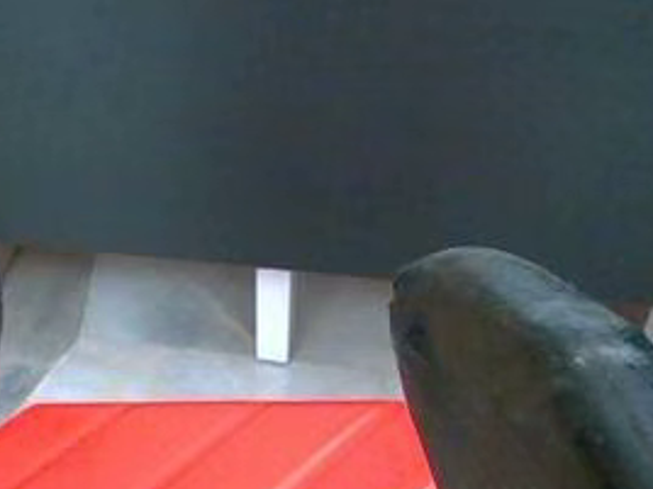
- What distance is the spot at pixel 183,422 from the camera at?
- 498mm
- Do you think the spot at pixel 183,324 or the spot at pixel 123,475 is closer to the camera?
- the spot at pixel 123,475
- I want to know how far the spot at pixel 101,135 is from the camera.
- 867mm
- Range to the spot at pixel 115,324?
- 1211mm
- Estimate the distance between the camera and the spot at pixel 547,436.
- 74mm
